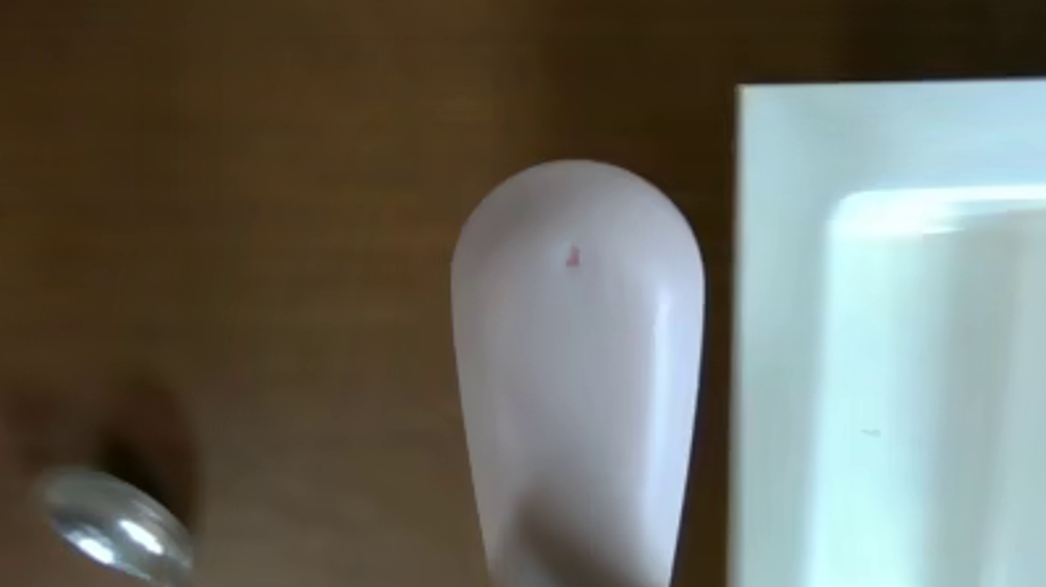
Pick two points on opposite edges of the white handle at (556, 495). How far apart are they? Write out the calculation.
Real span: about 2.1 cm
Endpoints: (475, 495), (682, 495)
Span in pixels = 682 - 475 = 207 px
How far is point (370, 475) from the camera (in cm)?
22.0
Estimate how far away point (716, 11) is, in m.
0.194
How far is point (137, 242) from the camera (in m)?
0.204
